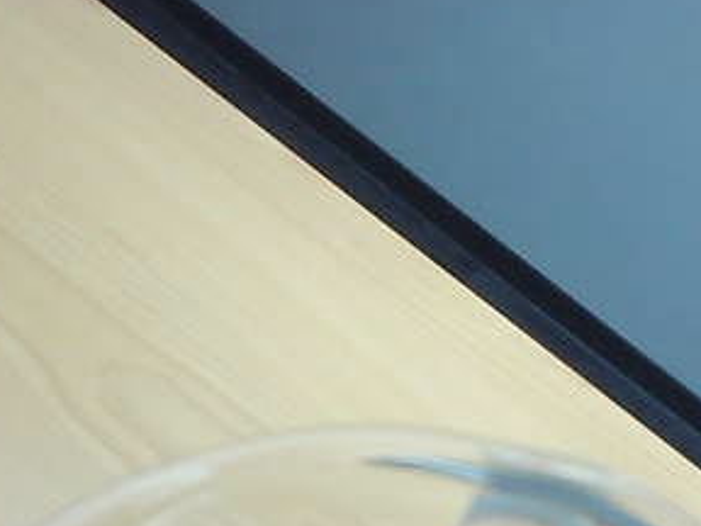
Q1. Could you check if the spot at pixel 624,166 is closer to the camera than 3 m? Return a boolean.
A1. true

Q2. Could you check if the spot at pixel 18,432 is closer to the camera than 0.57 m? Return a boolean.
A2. true

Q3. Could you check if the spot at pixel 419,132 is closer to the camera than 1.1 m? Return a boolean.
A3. false

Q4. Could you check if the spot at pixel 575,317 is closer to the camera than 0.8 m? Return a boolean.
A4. false

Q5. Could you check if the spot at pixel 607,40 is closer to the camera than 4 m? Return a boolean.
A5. true

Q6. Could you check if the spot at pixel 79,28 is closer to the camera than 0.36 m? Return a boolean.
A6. false

